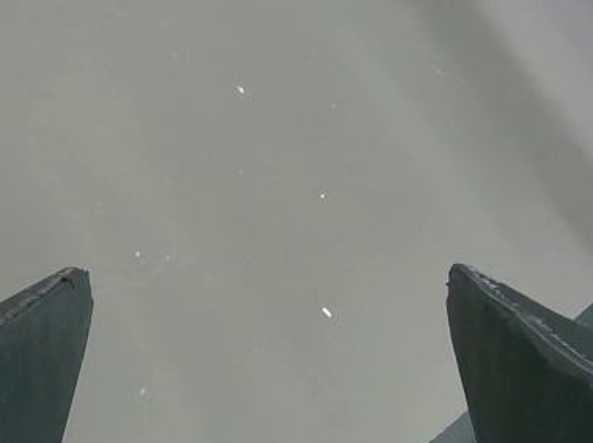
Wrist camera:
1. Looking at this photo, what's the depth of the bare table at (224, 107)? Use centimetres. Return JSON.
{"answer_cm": 47.9}
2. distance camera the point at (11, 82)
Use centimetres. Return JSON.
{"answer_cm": 43.4}
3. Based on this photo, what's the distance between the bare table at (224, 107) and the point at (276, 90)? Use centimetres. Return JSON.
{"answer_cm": 4.7}
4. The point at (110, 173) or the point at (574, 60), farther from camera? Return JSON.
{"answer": "point at (574, 60)"}
